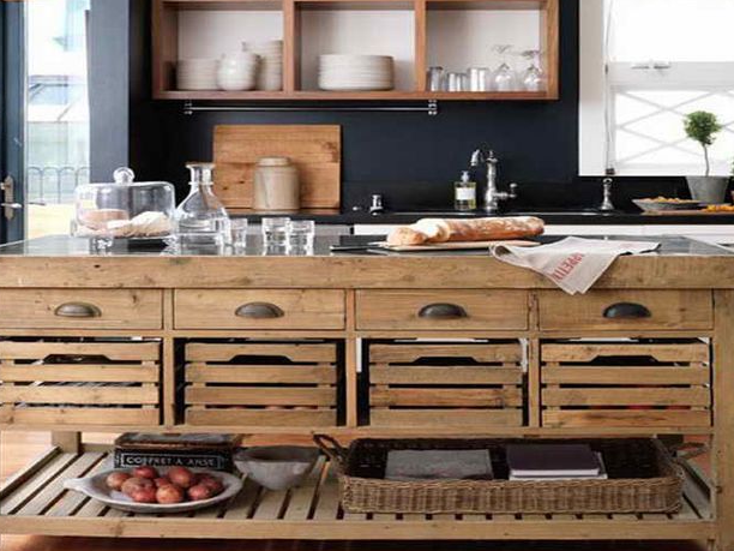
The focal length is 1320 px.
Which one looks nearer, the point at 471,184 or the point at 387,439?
the point at 387,439

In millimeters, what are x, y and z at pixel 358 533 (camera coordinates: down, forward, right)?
(708, 3635, -25)

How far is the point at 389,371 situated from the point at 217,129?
3142 millimetres

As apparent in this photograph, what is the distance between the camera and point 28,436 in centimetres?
538

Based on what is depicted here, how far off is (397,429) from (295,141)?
3.12 metres

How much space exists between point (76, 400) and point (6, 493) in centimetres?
45

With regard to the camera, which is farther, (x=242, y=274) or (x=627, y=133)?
(x=627, y=133)

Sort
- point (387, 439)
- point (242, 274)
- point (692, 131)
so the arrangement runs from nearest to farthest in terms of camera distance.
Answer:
1. point (242, 274)
2. point (387, 439)
3. point (692, 131)

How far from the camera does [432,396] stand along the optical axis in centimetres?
365

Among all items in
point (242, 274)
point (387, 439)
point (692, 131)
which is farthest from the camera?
point (692, 131)

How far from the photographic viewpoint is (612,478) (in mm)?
3887

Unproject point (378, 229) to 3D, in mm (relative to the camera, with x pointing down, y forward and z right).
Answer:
(-202, 5838, 50)

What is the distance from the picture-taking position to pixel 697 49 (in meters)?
6.43

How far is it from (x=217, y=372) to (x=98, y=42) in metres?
2.69

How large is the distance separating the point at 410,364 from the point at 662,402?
2.33 feet

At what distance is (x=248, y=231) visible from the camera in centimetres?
565

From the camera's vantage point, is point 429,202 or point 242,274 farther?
point 429,202

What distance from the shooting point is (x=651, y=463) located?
3.98 m

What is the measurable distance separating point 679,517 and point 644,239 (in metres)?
0.92

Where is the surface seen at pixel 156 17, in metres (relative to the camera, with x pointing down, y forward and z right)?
(-1.20, 6.16, -0.98)

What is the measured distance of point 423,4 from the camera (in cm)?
608

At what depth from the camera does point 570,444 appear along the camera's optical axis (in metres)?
4.04

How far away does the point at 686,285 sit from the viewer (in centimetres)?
357
